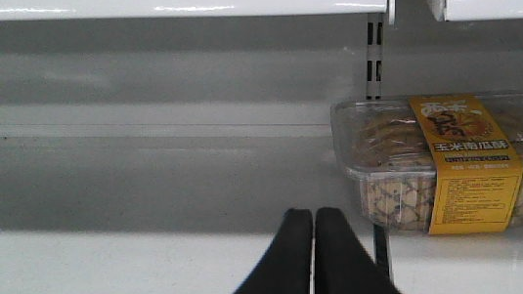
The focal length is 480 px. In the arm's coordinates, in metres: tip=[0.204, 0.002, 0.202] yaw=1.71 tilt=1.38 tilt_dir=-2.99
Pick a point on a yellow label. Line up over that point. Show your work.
Yellow label: at (479, 163)
Going straight down, the gripper lands: below the image
Error right in the image ≈ 0.138 m
Error up in the image ≈ 0.238 m
Image right, in the arm's axes = (cos(yaw), sin(yaw)) = (cos(1.71), sin(1.71)) = (-0.139, 0.990)
Image up, in the arm's axes = (-sin(yaw), cos(yaw)) = (-0.990, -0.139)
Move = error right × image right + error up × image up = 0.138 × (-0.139, 0.990) + 0.238 × (-0.990, -0.139) = (-0.255, 0.104) m
Target = tip + move = (0.204, 0.002) + (-0.255, 0.104) = (-0.051, 0.106) m
Distance to move = √((-0.255)² + 0.104²) = 0.275 m
Already lined up (within 0.02 m)? 0.275 ≥ 0.02, so no
